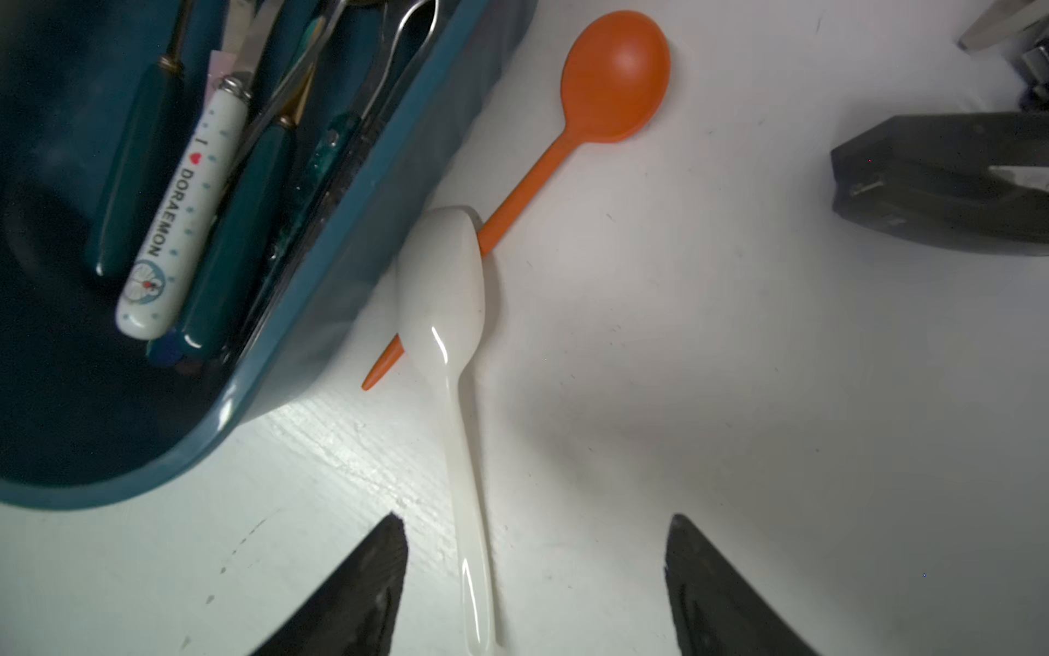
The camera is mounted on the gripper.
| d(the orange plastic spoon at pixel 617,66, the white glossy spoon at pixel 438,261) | 97 mm |
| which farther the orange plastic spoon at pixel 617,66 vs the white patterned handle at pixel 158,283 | the orange plastic spoon |
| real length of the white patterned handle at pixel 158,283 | 82 mm |
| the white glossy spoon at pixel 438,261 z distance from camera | 138 mm |
